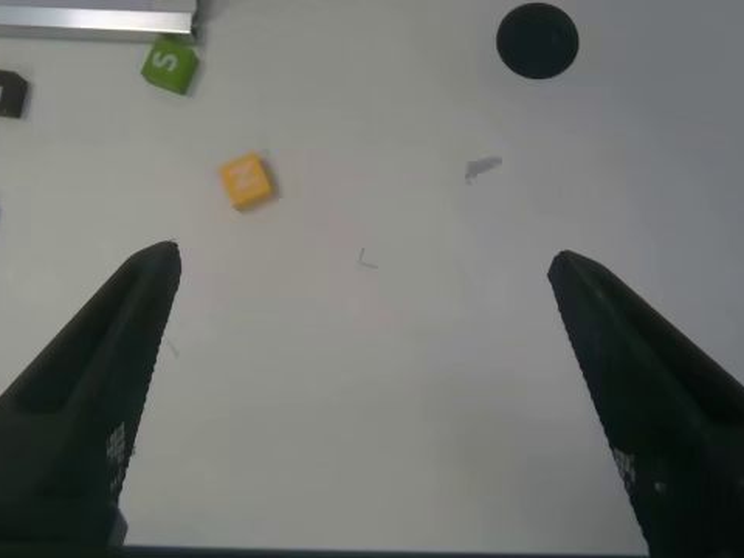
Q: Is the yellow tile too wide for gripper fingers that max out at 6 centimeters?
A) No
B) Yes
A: A
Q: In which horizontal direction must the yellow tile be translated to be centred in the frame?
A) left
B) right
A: B
